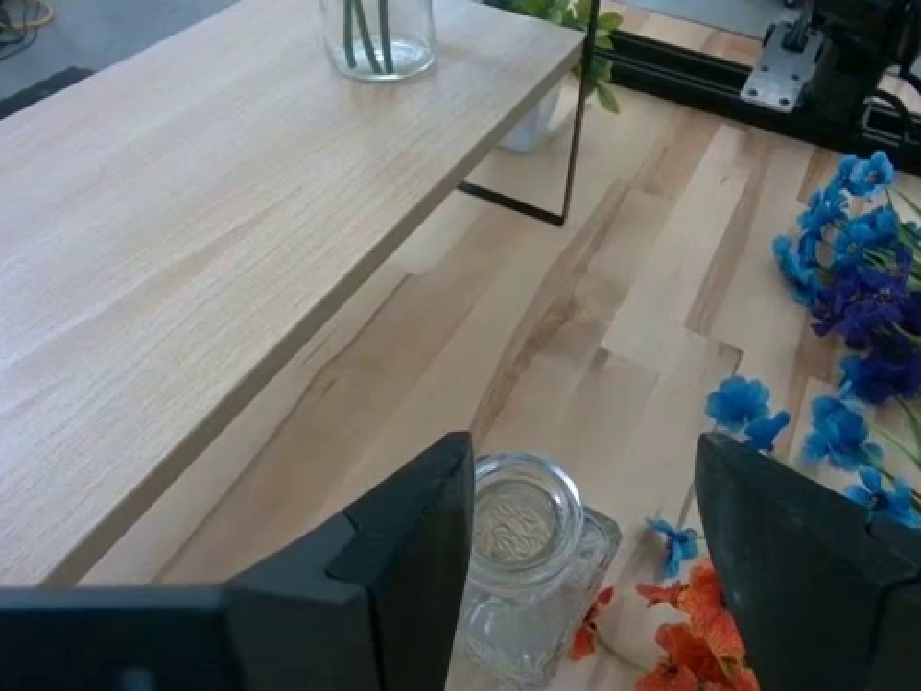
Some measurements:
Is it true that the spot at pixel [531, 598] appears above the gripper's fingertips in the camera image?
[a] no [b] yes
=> [a] no
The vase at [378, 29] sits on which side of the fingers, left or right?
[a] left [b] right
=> [a] left
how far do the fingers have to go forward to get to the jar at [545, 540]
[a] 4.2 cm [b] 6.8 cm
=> [b] 6.8 cm
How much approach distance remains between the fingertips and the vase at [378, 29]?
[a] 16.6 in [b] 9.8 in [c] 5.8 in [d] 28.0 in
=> [b] 9.8 in
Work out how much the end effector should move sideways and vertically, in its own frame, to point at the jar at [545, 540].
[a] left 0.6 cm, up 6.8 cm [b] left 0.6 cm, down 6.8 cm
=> [b] left 0.6 cm, down 6.8 cm
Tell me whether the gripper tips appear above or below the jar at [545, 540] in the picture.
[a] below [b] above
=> [b] above
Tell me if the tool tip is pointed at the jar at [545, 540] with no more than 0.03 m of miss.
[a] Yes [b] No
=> [b] No
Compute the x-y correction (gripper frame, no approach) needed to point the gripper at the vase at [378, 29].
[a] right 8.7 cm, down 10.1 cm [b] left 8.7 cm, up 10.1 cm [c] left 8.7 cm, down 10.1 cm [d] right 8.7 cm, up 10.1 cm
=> [b] left 8.7 cm, up 10.1 cm
